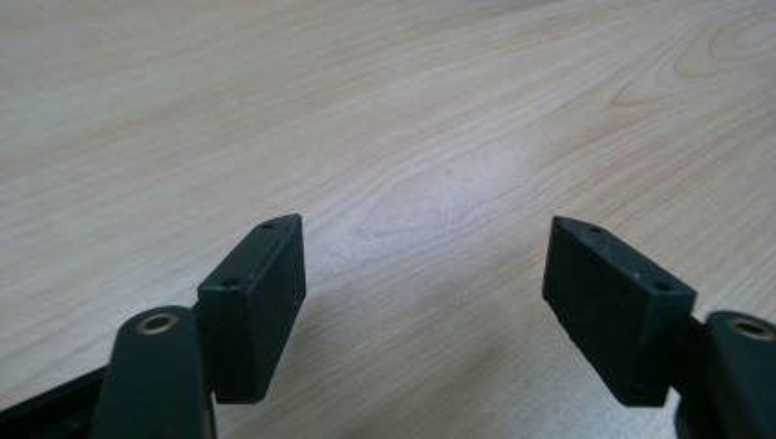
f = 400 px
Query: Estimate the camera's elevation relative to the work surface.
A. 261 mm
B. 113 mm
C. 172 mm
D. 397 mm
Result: B. 113 mm
